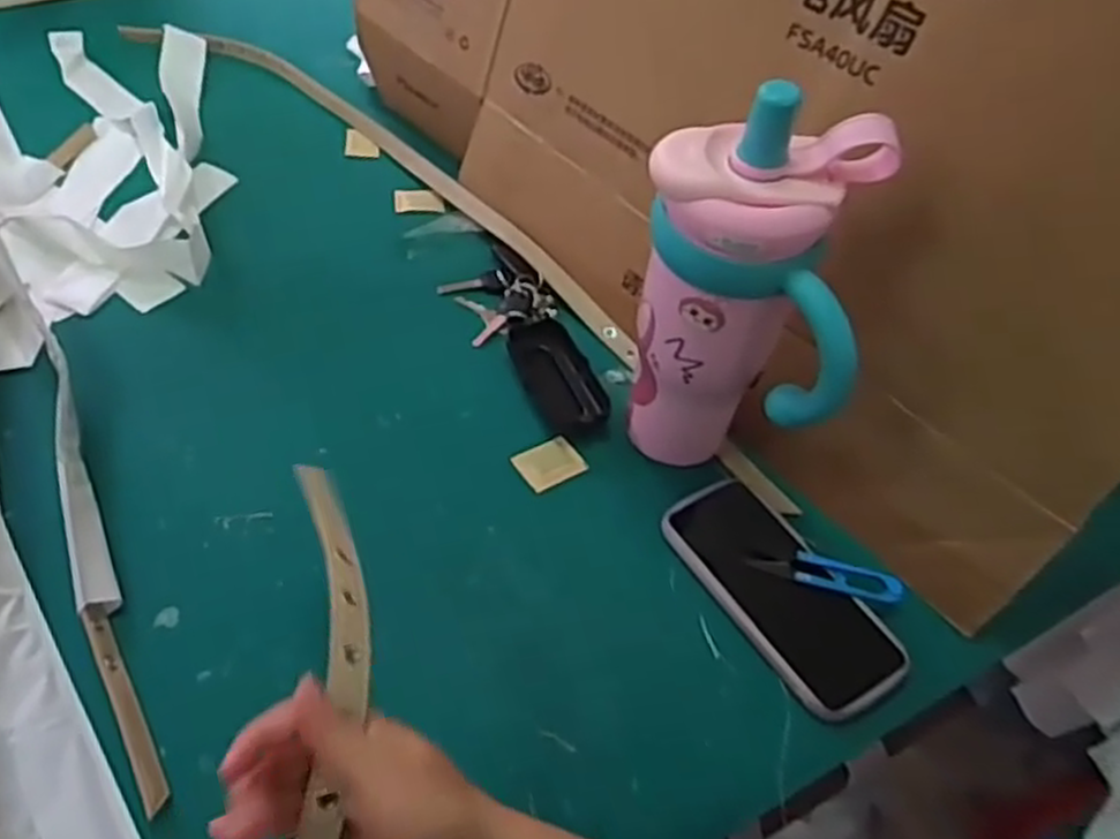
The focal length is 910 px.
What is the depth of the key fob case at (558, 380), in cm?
73.9
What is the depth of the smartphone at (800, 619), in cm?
61.5
